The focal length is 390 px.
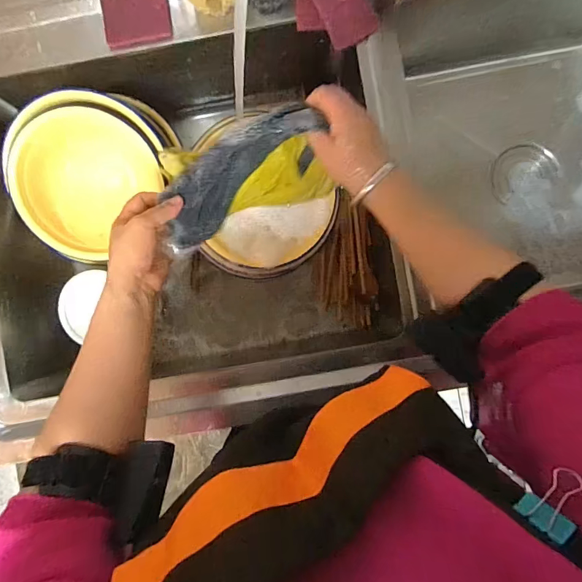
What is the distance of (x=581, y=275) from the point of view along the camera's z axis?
25.51 inches

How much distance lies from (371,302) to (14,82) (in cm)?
58.6

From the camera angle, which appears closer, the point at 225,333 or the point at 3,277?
the point at 3,277

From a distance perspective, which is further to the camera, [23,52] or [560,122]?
[560,122]

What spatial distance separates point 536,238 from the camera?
2.159 ft

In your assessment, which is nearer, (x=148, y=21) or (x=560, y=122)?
(x=148, y=21)

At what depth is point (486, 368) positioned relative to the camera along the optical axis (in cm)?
32.9

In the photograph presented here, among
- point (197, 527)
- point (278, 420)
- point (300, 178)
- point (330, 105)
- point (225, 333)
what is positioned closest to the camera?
point (197, 527)

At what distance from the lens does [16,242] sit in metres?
0.57

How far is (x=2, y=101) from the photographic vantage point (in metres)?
0.52

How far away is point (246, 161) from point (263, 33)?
291 mm

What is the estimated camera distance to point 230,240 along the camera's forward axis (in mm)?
541

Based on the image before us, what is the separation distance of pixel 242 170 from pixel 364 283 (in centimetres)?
28.2

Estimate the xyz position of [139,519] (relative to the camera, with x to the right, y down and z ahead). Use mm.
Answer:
(-112, 168, 291)

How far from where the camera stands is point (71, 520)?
28.2cm

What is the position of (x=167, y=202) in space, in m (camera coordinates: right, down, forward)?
(-0.125, -0.090, 0.397)

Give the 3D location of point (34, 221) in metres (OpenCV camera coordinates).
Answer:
(-0.352, -0.095, 0.536)

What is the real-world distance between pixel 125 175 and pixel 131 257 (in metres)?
0.31

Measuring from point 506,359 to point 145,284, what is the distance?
0.32m

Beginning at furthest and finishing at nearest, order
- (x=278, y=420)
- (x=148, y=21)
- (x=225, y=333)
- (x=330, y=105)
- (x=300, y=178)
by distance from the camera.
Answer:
1. (x=225, y=333)
2. (x=148, y=21)
3. (x=300, y=178)
4. (x=330, y=105)
5. (x=278, y=420)

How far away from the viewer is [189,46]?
1.978ft

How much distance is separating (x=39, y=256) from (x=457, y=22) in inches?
28.78

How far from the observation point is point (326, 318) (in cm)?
63.9
